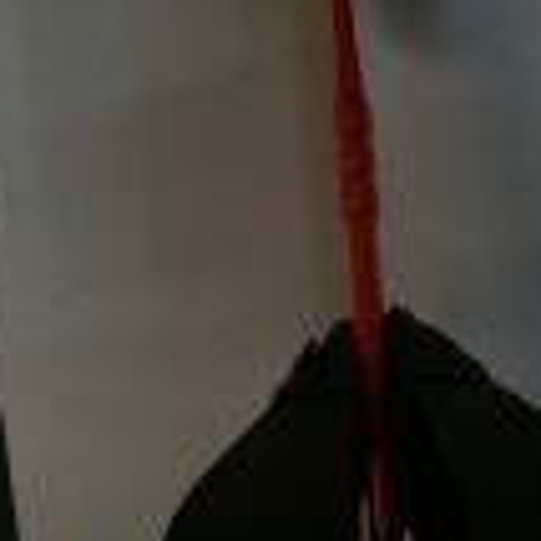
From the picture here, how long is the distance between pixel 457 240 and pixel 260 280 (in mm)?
46

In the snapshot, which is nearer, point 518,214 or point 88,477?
point 518,214

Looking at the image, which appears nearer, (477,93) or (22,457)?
(477,93)

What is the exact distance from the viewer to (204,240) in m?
0.189

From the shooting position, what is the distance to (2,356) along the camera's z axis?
0.210 metres

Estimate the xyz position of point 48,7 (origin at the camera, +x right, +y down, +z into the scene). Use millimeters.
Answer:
(-54, -48, 197)

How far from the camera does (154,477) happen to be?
0.649 ft

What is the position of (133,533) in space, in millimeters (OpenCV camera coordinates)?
(-34, 49, 201)

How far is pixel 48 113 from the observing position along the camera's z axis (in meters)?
0.200

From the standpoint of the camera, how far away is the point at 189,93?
187 mm

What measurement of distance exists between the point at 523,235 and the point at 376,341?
0.059 meters

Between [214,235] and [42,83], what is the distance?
5.3 cm

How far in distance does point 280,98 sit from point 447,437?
0.096 m

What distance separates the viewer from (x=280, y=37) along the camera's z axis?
0.177m

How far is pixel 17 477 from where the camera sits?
0.211 m

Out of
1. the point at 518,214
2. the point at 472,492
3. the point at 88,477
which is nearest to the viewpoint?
the point at 472,492

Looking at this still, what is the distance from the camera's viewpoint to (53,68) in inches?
7.80

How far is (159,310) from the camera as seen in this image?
0.194m

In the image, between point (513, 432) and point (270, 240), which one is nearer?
point (513, 432)

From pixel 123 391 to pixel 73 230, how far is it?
0.032 m

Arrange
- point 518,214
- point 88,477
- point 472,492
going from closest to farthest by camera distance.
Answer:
1. point 472,492
2. point 518,214
3. point 88,477

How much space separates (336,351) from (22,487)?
0.395 ft

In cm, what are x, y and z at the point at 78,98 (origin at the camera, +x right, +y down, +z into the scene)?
(-4.6, -3.1, 19.7)
